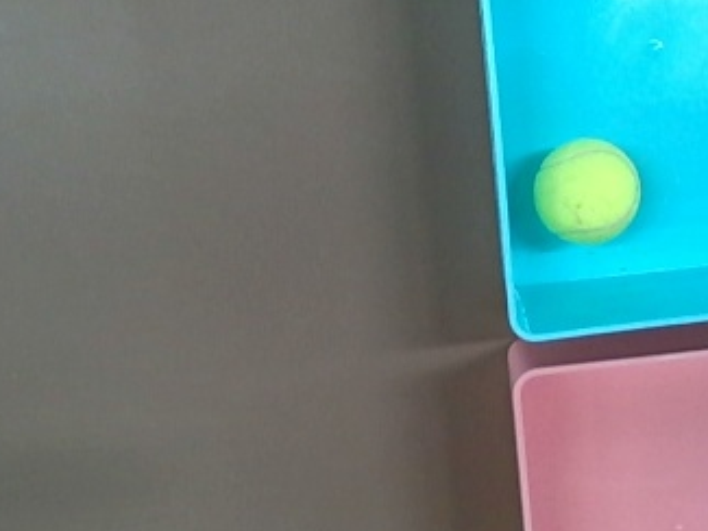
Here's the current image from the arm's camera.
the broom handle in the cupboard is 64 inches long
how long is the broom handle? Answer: the broom handle is 64 inches long.
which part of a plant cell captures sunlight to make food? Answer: the chloroplasts capture sunlight to make food.
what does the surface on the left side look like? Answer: plain and brownish grey
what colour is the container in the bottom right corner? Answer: pink
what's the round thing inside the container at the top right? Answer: a tennis ball
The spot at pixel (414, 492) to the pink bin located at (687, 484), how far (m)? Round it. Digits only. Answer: 0.19
